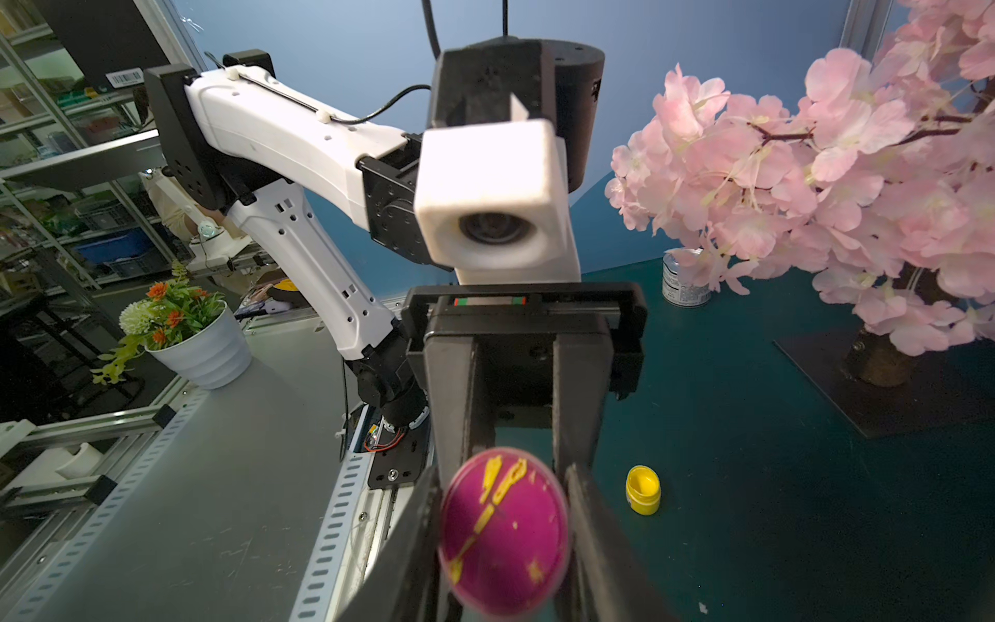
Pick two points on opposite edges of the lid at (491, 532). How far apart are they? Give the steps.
Physical size ≈ 2.9 cm
Opposite edges: (440, 532), (568, 532)
Size in the image = 568 − 440 = 128 px
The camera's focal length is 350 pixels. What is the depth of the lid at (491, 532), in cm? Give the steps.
Depth = focal length × physical size / size in the image = 350 × 2.9 / 128 = 7.9 cm
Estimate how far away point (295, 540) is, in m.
0.41
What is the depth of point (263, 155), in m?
0.28
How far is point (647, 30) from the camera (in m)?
0.55
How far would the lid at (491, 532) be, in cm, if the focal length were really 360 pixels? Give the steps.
Depth = focal length × physical size / size in the image = 360 × 2.9 / 128 = 8.2 cm
